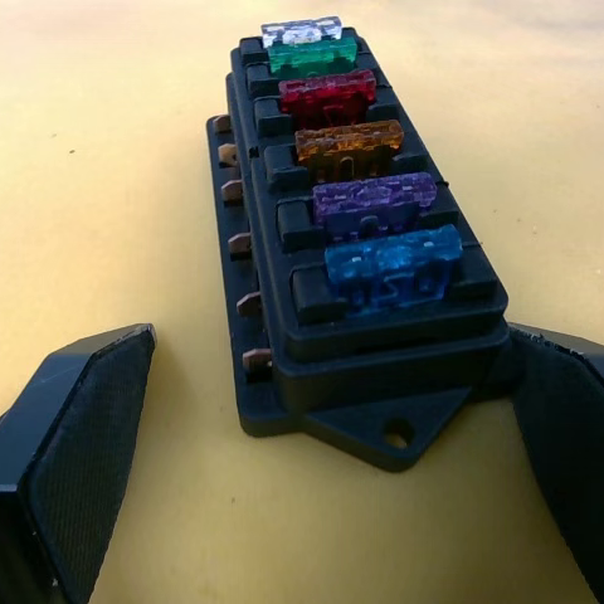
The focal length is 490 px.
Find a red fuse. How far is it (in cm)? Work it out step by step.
Pixel: (324, 101)
Opposite edges: (281, 108), (375, 94)
Apparent size = sqrt((375 - 281)**2 + (108 - 94)**2) = 95 px
Actual size ~ 2.3 cm
Distance = focal length * actual size / apparent size = 490 * 2.3 / 95 = 11.9 cm
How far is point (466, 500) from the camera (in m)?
0.090
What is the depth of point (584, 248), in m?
0.123
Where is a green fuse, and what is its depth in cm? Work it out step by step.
Pixel: (324, 57)
Opposite edges: (269, 63), (355, 54)
Apparent size = sqrt((355 - 269)**2 + (63 - 54)**2) = 86 px
Actual size ~ 2.2 cm
Distance = focal length * actual size / apparent size = 490 * 2.2 / 86 = 12.5 cm
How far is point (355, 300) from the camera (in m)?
0.083
